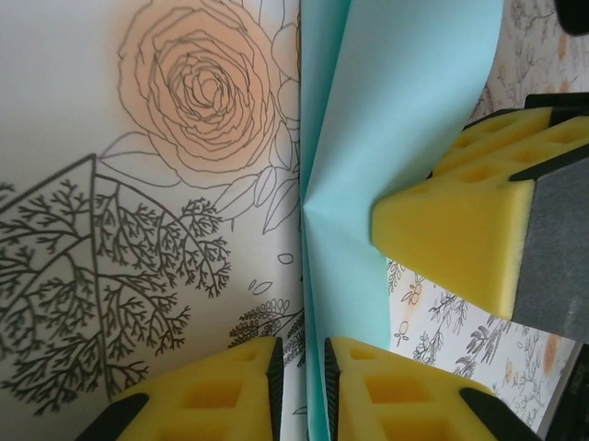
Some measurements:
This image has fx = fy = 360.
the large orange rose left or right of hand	left
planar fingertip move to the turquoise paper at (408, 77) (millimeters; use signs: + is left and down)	[-24, -66]
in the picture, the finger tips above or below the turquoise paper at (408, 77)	below
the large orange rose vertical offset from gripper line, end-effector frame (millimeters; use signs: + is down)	-64
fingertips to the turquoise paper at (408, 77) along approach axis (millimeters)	22
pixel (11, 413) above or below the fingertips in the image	below
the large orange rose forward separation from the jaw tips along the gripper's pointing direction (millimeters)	13
